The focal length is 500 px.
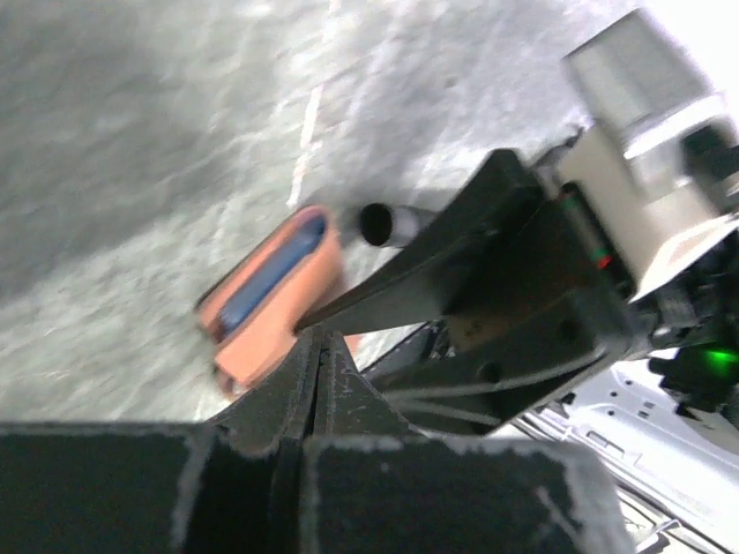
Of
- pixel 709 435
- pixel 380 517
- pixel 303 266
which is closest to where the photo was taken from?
pixel 380 517

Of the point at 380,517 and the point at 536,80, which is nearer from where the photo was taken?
the point at 380,517

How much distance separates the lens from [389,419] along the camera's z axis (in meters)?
0.082

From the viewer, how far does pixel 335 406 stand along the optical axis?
0.283 ft

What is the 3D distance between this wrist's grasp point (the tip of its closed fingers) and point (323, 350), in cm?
2.7

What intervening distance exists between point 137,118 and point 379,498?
5.34 inches

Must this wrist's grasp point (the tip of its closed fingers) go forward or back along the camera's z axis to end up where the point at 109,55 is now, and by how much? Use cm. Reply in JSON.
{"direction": "back", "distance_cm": 2.8}

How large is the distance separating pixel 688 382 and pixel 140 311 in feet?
0.840

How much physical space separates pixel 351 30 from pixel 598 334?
0.142 m

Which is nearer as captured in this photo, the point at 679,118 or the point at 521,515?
the point at 521,515

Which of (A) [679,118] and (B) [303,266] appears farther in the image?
(B) [303,266]

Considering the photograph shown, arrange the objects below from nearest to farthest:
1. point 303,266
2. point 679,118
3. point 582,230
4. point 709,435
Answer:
point 679,118 → point 582,230 → point 303,266 → point 709,435

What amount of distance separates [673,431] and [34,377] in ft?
1.606

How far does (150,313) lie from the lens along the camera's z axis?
0.574 feet

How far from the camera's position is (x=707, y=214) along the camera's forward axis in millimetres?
146

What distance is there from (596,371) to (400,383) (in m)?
0.070

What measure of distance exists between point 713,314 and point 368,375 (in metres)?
0.255

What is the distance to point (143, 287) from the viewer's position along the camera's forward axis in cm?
16.7

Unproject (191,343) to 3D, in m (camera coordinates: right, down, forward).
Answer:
(-0.074, 0.028, 0.203)

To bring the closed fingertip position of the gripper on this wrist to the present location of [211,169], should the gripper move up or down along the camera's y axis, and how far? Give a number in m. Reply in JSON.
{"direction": "up", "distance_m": 0.055}

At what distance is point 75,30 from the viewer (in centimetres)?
11.2

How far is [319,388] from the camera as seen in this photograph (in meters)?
0.096

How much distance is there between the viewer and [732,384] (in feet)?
0.782

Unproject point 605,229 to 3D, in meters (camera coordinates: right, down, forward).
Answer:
(0.080, -0.016, 0.173)

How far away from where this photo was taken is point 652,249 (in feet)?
0.507

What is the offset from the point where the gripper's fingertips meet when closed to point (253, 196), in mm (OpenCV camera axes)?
(-32, -49, 43)

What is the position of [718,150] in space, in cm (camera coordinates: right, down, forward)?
(9.1, -3.3, 13.4)
